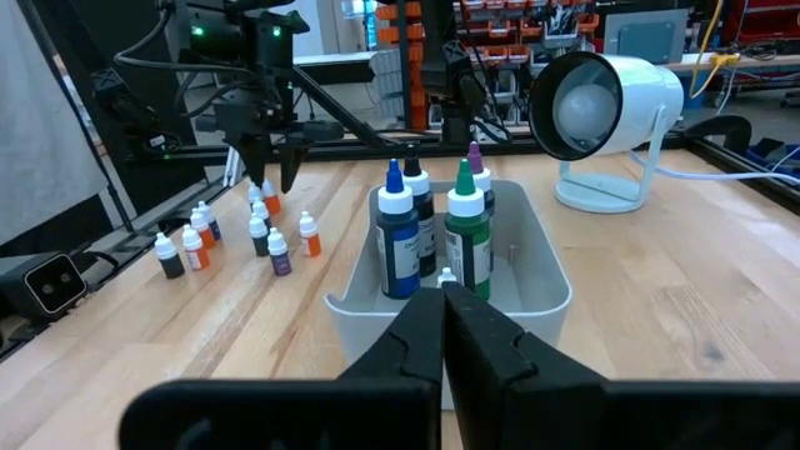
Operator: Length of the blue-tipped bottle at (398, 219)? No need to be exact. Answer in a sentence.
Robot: I'd put the blue-tipped bottle at (398, 219) at 11 cm.
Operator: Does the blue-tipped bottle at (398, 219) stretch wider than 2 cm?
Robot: Yes
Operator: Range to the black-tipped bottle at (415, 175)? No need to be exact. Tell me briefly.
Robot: Looks like 34 cm.
